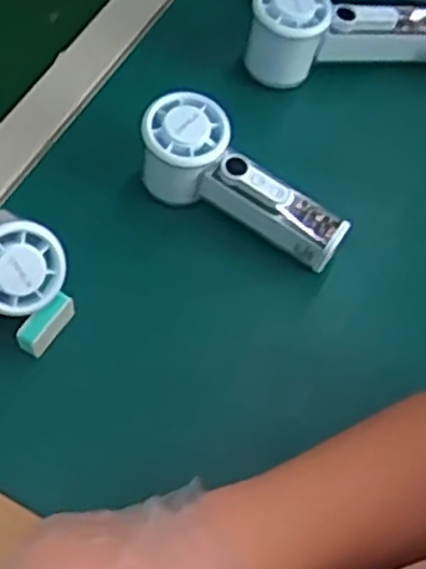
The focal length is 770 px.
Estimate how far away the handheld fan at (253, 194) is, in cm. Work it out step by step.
Edge pixels: (144, 112), (321, 271)
Actual size ≈ 16.2 cm
Apparent size = √((321 - 144)² + (271 - 112)²) = 238 px
Distance = focal length × actual size / apparent size = 770 × 16.2 / 238 = 52.4 cm
